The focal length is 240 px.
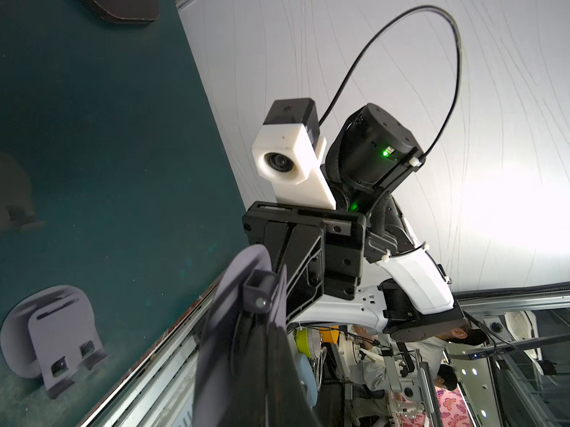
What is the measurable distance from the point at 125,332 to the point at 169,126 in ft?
1.239

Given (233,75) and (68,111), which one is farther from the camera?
(233,75)

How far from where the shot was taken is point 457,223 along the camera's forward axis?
0.655m

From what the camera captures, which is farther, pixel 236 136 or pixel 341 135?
pixel 236 136

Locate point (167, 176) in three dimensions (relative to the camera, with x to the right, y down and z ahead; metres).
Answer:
(-0.237, -0.071, 0.467)

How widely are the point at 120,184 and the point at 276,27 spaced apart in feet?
1.841

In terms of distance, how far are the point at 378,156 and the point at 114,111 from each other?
424 millimetres

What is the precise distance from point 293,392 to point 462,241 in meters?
0.757

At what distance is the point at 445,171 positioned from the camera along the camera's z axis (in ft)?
2.070

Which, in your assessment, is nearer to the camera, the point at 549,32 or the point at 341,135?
the point at 341,135

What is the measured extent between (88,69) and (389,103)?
0.638 m

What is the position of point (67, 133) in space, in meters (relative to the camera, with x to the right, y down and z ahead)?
(-0.300, -0.103, 0.310)

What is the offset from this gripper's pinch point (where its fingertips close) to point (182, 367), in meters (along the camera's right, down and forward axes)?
(-0.171, 0.200, 0.313)

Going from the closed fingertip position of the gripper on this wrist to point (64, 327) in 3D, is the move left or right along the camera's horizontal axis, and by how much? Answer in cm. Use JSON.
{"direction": "left", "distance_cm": 23.7}

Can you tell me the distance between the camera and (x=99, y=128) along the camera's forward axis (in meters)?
0.354

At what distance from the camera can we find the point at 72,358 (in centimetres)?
25.5

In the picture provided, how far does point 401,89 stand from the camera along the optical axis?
60.8cm

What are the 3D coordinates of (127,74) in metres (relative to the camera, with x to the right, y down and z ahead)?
(-0.297, -0.245, 0.428)

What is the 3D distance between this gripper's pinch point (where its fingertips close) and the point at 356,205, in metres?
0.184

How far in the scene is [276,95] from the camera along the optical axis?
68.2cm

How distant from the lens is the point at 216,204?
0.604m

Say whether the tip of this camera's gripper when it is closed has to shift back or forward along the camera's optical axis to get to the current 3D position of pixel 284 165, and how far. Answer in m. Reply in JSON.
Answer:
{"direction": "forward", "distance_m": 0.051}

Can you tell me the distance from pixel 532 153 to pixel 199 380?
2.613 feet

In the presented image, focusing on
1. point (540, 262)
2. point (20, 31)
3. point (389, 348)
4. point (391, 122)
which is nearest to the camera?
point (391, 122)

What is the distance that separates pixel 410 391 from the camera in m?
0.747

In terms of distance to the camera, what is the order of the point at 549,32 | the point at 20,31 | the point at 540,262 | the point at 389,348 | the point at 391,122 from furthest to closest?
the point at 389,348 > the point at 540,262 > the point at 549,32 > the point at 20,31 > the point at 391,122

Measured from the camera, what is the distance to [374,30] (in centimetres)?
58.9
